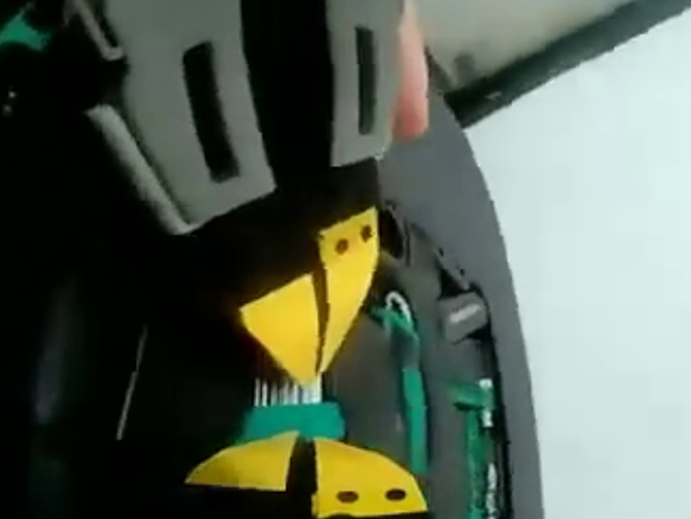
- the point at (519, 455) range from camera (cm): 38
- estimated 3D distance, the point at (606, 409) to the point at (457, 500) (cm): 37
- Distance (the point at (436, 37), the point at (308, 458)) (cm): 77
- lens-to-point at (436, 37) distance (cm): 71
